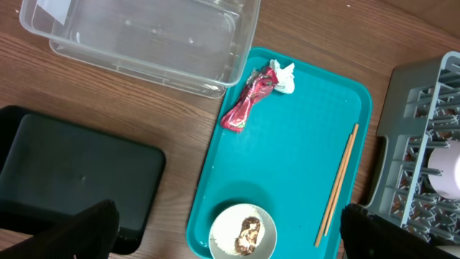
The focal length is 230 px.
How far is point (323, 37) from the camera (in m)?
0.496
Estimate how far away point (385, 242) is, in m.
0.069
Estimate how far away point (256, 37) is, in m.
0.472
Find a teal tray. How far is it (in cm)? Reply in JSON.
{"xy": [270, 168], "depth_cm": 46.4}
